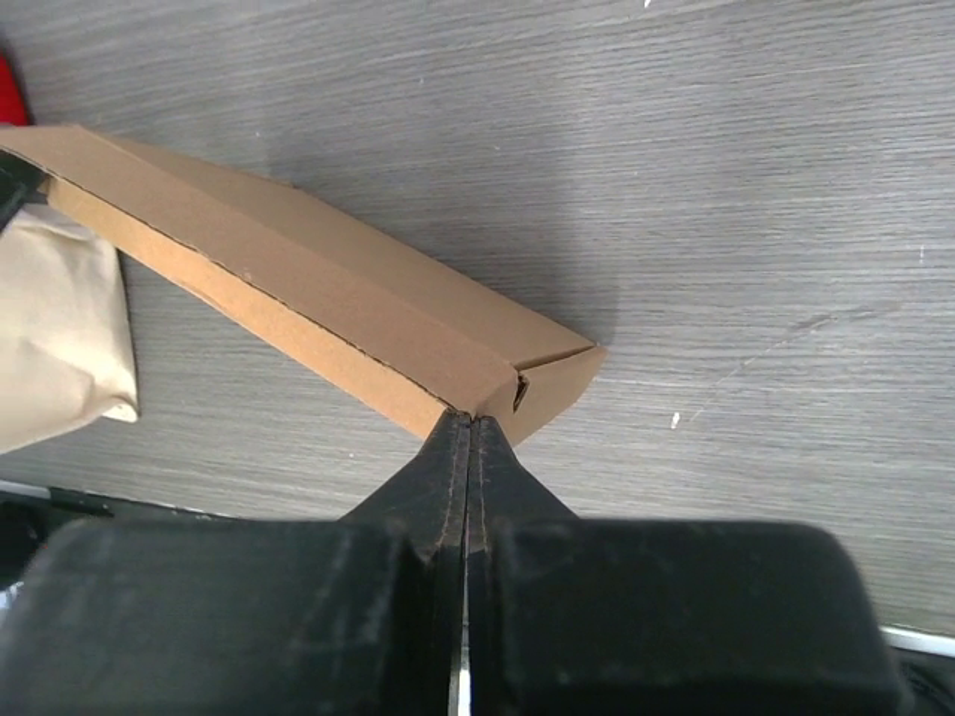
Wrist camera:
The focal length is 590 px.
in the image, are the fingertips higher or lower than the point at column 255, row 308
The fingertips are lower in the image.

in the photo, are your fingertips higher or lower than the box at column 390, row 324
The fingertips are lower in the photo.

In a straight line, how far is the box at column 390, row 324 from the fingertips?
Close to 4.7cm.

